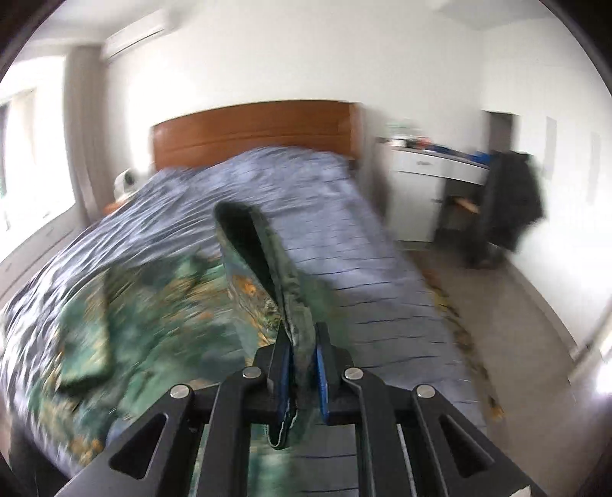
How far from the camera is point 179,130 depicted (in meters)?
1.618

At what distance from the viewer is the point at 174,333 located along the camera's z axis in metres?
0.372

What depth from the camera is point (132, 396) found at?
0.800 ft

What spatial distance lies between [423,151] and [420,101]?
695 millimetres

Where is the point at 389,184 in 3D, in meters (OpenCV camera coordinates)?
(0.659, -0.589, 1.581)

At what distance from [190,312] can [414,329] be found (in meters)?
0.432

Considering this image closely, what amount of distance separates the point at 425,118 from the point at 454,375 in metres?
2.182

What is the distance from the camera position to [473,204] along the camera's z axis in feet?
4.935

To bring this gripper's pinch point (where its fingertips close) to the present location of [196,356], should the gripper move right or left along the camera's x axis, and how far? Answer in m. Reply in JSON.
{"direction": "left", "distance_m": 0.166}

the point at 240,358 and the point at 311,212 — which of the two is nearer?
the point at 240,358

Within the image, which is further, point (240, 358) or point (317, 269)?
point (317, 269)

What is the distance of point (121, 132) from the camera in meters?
1.660

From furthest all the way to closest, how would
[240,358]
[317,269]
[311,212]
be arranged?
[311,212] → [317,269] → [240,358]

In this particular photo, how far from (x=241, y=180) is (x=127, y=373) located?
1.330m

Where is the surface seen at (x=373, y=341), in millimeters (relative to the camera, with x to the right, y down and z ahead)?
(126, 133, 378)

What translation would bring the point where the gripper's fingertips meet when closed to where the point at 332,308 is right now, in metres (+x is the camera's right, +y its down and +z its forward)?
(0.060, 0.047, 0.308)

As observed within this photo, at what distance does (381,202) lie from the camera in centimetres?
175.7

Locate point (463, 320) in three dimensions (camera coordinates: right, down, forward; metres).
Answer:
(0.934, 0.318, 1.086)

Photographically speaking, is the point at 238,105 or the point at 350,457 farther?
the point at 238,105

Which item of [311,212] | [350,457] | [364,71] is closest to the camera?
[350,457]

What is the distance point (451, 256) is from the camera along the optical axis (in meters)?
1.633

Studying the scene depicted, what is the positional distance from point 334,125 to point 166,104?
1.574 meters

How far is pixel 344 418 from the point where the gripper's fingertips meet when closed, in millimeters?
68

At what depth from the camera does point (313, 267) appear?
56.1cm

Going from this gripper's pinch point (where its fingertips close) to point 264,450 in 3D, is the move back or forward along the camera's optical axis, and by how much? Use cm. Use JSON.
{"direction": "forward", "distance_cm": 7.8}

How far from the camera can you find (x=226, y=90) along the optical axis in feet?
5.034

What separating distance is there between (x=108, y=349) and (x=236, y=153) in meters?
1.771
